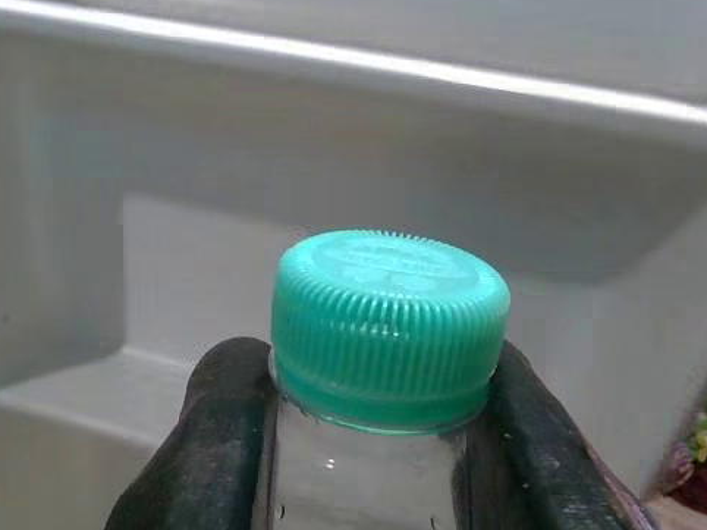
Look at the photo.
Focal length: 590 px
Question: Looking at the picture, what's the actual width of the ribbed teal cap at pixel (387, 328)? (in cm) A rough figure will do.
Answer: About 3 centimetres.

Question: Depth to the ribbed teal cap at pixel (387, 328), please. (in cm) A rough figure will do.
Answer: 7 centimetres or so.

